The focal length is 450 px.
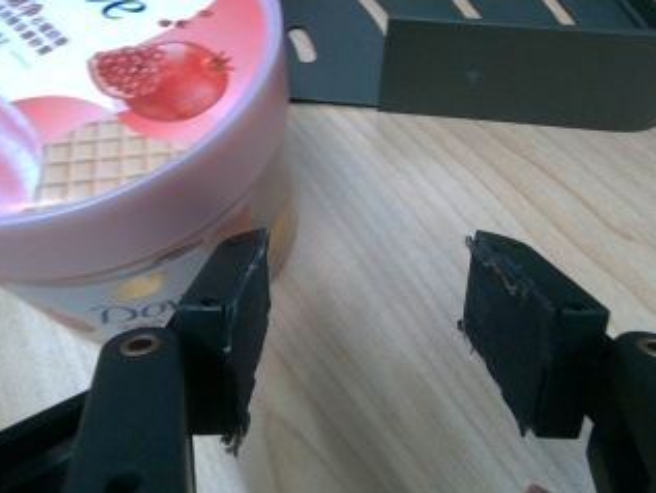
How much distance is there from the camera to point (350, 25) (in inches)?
8.01

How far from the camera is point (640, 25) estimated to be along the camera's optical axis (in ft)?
0.652

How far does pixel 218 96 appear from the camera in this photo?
0.086 m

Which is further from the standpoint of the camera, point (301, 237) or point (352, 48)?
point (352, 48)

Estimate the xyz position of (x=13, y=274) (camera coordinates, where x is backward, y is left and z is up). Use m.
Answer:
(-0.084, 0.060, -0.005)

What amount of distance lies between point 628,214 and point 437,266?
0.233 feet

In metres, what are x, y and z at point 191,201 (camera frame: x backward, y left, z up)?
(-0.084, 0.026, 0.008)

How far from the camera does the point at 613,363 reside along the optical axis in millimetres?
67

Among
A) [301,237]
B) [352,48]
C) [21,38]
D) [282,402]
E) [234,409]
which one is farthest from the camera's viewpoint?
[352,48]

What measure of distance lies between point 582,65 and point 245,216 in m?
0.129

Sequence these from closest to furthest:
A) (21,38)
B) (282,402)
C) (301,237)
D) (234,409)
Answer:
(234,409) → (21,38) → (282,402) → (301,237)

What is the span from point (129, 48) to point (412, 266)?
99 millimetres

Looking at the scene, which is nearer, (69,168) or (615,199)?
(69,168)

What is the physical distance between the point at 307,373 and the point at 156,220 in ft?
0.220

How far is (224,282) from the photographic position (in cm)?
7.5

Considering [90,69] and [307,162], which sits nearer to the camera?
[90,69]

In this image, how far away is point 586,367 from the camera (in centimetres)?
7.2

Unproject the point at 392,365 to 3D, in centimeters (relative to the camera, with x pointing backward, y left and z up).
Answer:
(-13.0, -1.9, -3.4)

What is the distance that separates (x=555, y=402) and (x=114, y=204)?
8.1cm

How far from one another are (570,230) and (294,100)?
0.113 metres

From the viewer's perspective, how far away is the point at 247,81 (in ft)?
0.288

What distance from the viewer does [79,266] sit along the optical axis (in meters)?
0.084

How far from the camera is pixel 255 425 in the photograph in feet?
0.399
